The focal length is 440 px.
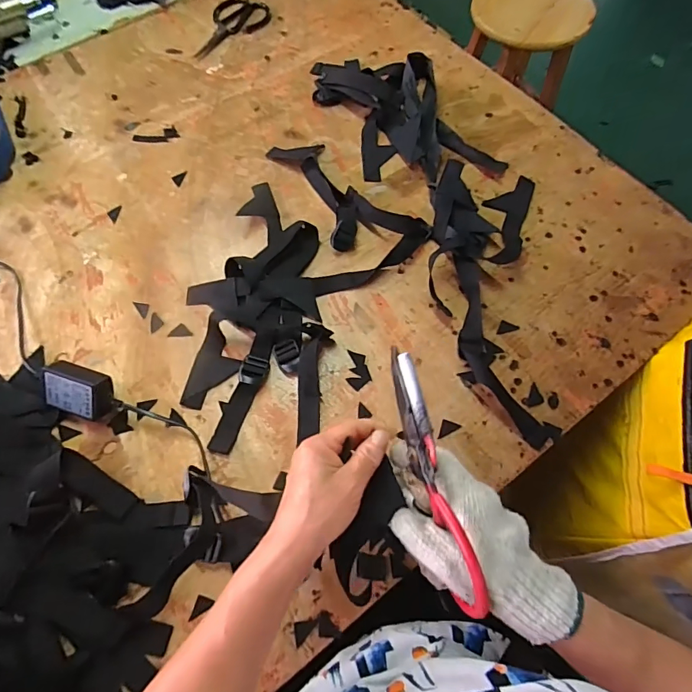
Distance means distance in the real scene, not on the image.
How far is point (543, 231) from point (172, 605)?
616 mm

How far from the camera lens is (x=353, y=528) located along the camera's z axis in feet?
1.168

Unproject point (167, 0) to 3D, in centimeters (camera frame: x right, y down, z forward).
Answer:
(-32.3, -62.8, 80.3)

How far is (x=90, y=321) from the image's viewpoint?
0.546 metres

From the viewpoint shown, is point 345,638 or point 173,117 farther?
point 173,117

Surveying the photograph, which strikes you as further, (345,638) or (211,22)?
(211,22)

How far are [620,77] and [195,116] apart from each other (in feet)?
5.282

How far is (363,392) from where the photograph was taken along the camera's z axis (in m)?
0.517

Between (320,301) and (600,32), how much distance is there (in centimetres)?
181.7

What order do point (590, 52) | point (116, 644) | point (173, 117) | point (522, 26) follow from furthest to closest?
point (590, 52) → point (522, 26) → point (173, 117) → point (116, 644)

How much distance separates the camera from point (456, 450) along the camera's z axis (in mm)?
488

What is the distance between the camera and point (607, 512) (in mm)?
532

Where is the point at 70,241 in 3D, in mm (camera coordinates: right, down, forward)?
(-371, -140, 595)

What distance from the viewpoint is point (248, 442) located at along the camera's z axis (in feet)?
1.606

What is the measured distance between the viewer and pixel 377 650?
38.1 cm

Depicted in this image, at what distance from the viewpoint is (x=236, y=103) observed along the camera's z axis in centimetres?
70.3

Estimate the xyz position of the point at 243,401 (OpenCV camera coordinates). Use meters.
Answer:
(-0.118, 0.064, 0.508)

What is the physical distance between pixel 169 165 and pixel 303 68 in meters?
0.283

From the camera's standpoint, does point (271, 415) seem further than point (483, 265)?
No

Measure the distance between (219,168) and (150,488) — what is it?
1.477 feet

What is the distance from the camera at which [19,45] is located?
755 millimetres

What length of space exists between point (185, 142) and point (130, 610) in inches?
24.10

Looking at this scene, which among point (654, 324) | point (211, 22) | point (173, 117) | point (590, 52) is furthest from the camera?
point (590, 52)
